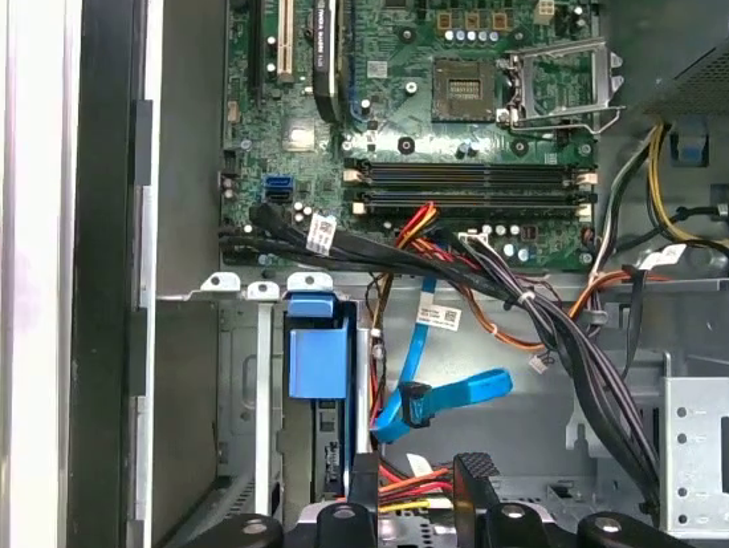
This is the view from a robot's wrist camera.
Which sits in front relative to the camera, point (x=479, y=327) or point (x=366, y=373)?
point (x=366, y=373)

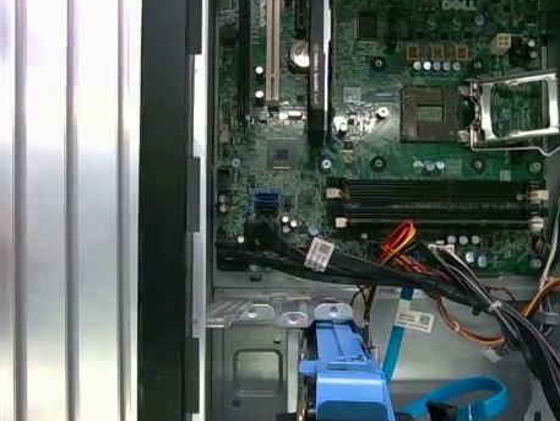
Which sits in front relative to the camera, point (x=130, y=189) or point (x=177, y=16)?
point (x=177, y=16)

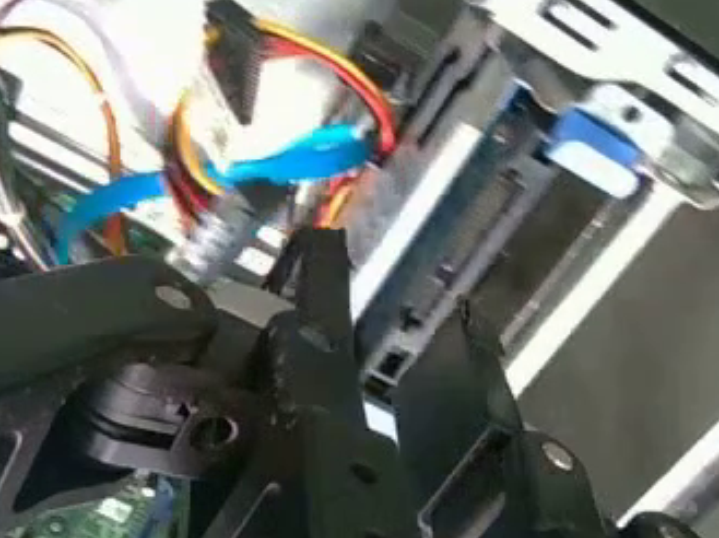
Which sits in front relative to the camera, point (x=38, y=449) or point (x=691, y=125)?
point (x=38, y=449)

